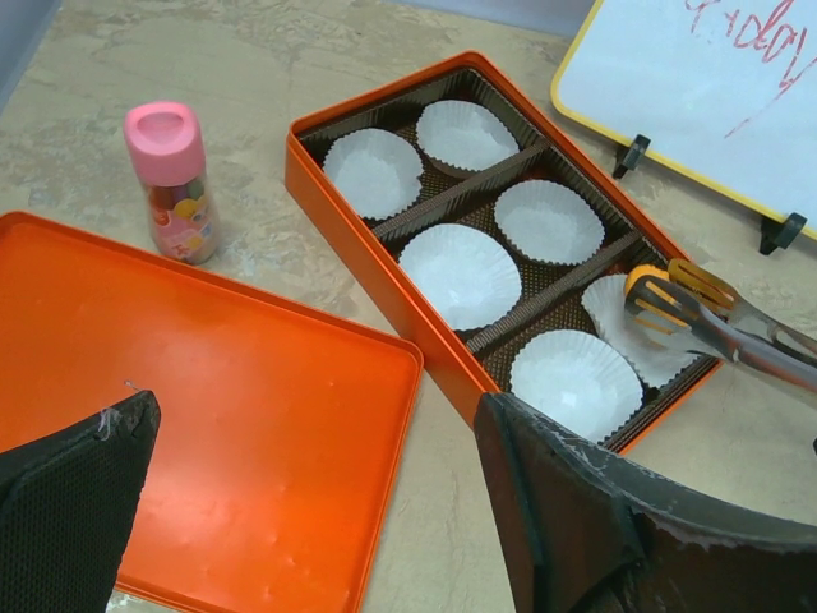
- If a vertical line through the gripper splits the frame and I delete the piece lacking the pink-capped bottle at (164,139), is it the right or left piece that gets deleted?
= right
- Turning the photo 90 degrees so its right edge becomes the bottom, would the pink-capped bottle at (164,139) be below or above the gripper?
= above
